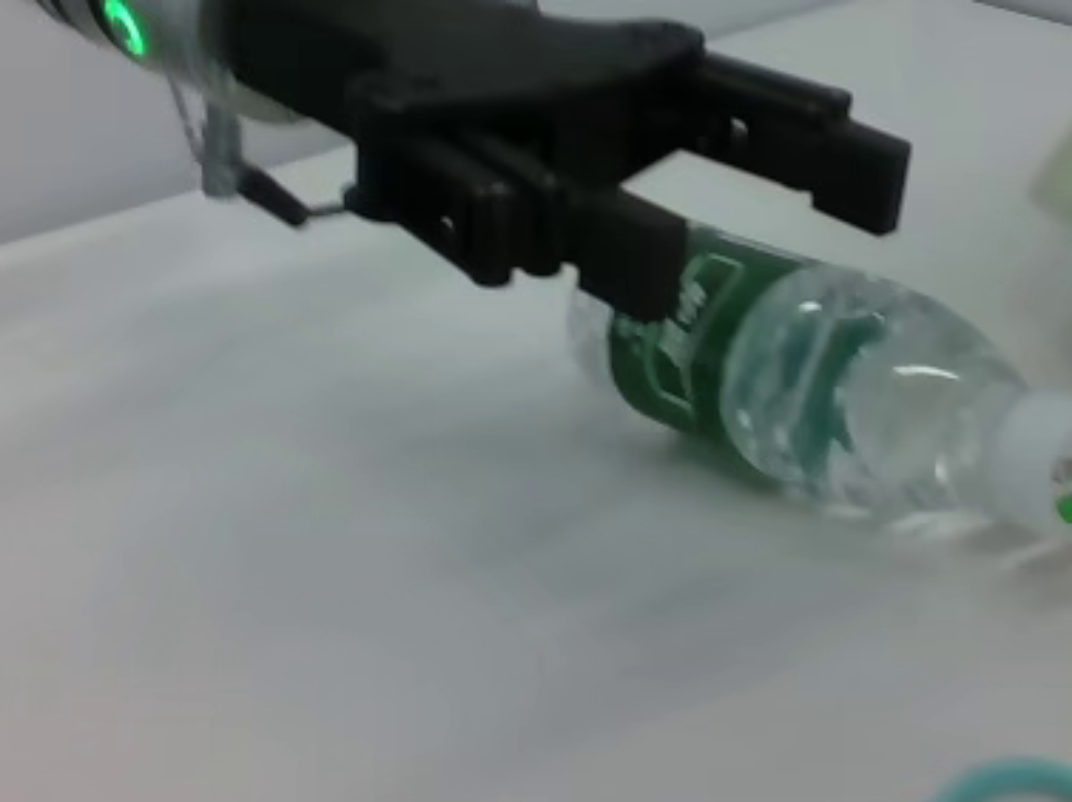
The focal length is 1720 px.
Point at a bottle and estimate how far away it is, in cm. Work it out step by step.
Pixel: (854, 391)
Edges: (812, 500), (884, 282)
Apparent size = sqrt((884 - 812)**2 + (500 - 282)**2) = 230 px
Actual size ~ 6.0 cm
Distance from the camera = focal length * actual size / apparent size = 1720 * 6.0 / 230 = 44.9 cm
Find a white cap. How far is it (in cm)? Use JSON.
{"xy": [1056, 464], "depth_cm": 38.7}
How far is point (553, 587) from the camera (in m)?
0.449
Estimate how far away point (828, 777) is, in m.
0.360
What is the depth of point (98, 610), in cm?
48.1
